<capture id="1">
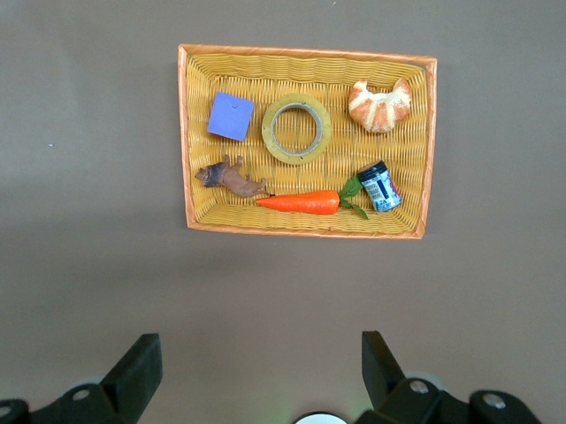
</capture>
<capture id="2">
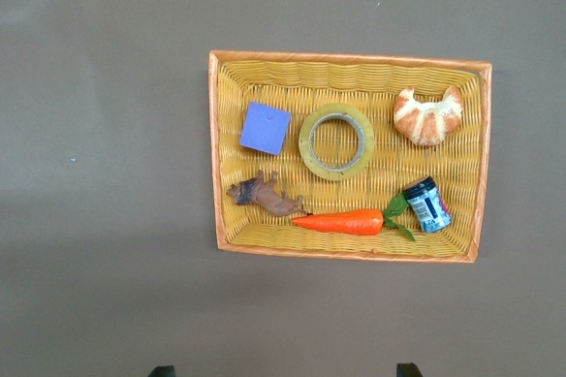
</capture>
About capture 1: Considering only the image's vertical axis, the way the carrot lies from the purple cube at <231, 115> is down.
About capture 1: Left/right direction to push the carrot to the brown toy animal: left.
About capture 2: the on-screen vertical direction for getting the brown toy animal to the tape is up
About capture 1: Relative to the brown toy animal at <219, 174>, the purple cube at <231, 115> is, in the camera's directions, 2cm to the right, 9cm up and 3cm back.
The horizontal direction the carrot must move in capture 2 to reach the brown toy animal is left.
